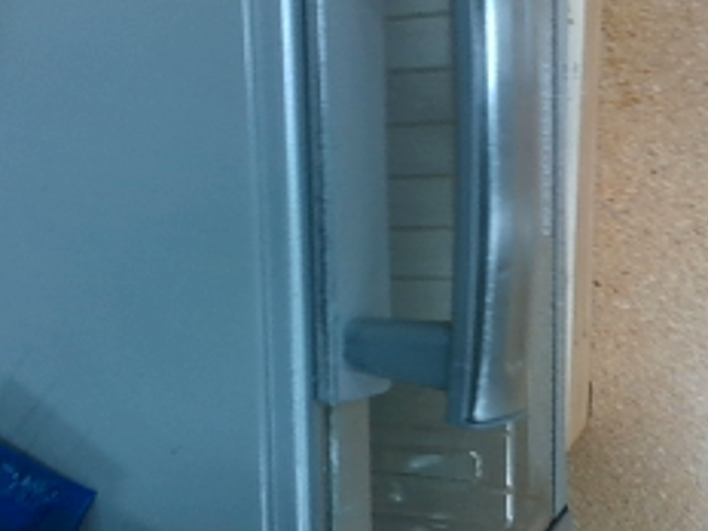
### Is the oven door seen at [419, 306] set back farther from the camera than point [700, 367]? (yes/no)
no

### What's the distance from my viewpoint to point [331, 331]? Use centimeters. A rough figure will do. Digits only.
23

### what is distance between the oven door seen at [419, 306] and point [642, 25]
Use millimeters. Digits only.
184

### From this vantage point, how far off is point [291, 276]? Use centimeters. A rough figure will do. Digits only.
23

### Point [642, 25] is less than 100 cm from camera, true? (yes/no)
yes

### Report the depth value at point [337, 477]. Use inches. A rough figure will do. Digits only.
9

